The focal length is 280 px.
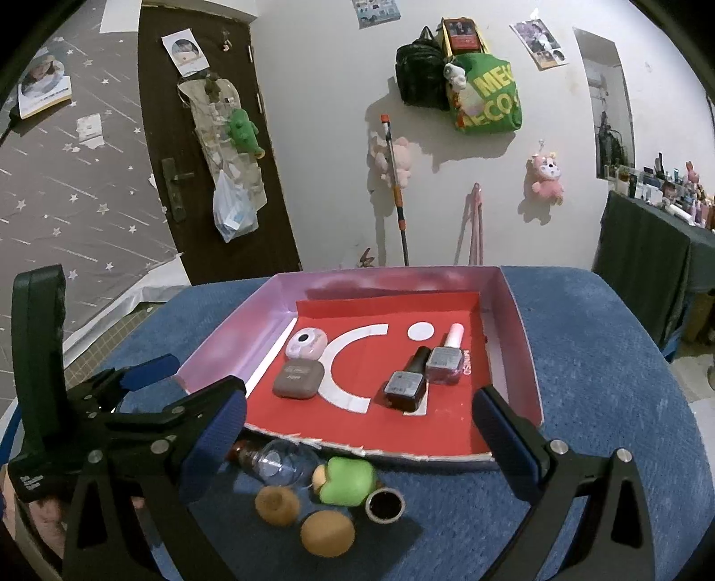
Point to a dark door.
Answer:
(165, 111)

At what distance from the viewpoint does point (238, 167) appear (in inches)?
41.36

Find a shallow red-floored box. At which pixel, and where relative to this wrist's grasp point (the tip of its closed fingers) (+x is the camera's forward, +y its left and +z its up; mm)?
(509,308), offset (119, -152, 39)

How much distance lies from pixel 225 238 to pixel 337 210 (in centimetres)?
67.1

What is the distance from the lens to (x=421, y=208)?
1.31 meters

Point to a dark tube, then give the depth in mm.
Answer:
[385, 505], 148 mm

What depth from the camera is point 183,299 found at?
1.918 feet

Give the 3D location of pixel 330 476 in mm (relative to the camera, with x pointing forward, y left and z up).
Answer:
(165, 19, -115)

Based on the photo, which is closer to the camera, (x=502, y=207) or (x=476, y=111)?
(x=476, y=111)

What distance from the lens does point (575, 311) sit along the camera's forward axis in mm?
298

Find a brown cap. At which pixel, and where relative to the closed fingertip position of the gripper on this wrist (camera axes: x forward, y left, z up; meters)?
(278,507), offset (0.033, 0.062, -0.112)

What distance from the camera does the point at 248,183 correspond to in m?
1.14

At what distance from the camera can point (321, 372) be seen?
289 mm

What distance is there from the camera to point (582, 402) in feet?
0.62

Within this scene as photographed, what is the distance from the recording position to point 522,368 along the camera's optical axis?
18.8 centimetres

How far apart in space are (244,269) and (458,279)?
111.9 centimetres

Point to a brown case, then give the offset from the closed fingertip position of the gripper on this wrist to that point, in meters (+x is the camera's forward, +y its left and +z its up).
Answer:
[298,378], offset (0.145, 0.063, -0.034)

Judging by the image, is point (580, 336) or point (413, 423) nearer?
point (413, 423)

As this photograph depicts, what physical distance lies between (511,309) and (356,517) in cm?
23.0

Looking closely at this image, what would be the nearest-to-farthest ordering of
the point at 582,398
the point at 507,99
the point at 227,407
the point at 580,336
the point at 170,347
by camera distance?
the point at 227,407, the point at 582,398, the point at 580,336, the point at 170,347, the point at 507,99

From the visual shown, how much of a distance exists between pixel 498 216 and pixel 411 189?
0.46 m

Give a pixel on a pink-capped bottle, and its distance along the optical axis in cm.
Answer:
(445, 359), 25.5 cm

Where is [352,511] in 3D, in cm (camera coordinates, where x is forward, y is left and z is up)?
(16.7, 0.4, -15.1)
